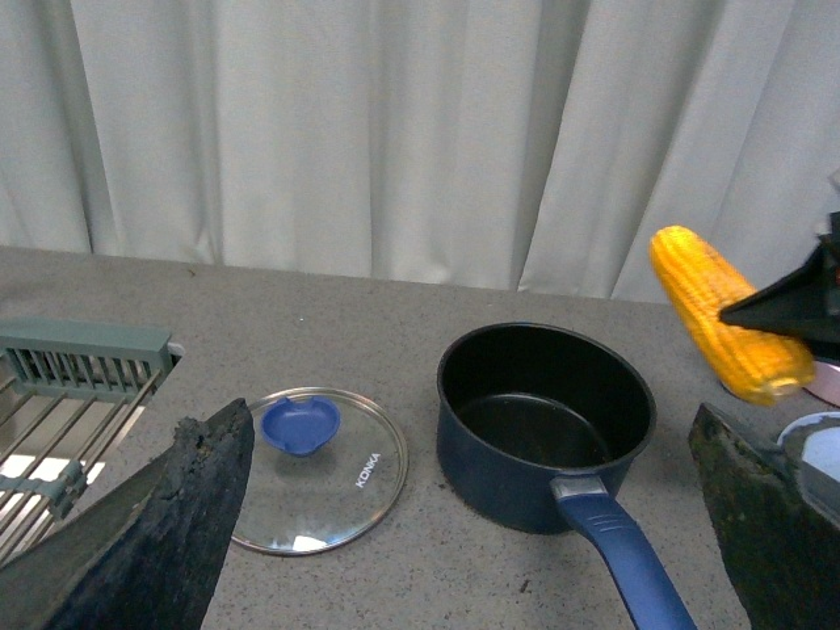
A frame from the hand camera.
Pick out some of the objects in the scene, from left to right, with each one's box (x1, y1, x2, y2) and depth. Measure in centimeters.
- white curtain: [0, 0, 840, 301], 61.0 cm
- gray dish rack: [0, 318, 177, 564], 61.2 cm
- glass pot lid: [232, 387, 408, 555], 41.6 cm
- black pot: [437, 323, 696, 629], 49.2 cm

